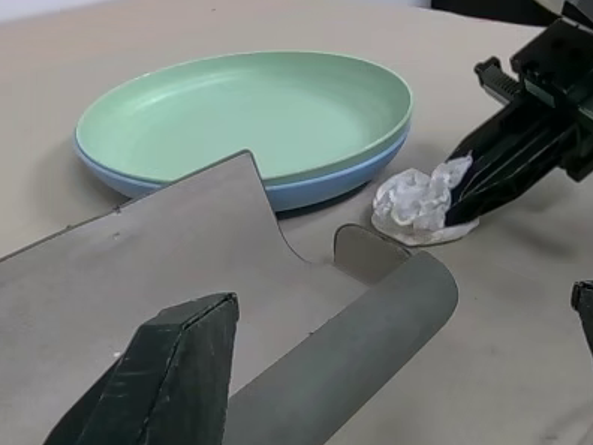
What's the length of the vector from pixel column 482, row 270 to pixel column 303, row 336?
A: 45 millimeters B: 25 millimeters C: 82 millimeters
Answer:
C: 82 millimeters
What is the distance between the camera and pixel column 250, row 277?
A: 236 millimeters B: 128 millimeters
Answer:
A: 236 millimeters
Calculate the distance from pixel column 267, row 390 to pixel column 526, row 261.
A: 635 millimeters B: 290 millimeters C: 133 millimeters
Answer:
C: 133 millimeters
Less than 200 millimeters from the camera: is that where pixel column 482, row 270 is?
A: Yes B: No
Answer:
B: No
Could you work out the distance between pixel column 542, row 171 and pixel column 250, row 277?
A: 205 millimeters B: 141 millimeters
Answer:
B: 141 millimeters
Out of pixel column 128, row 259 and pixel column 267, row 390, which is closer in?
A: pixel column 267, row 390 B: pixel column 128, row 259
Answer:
A: pixel column 267, row 390
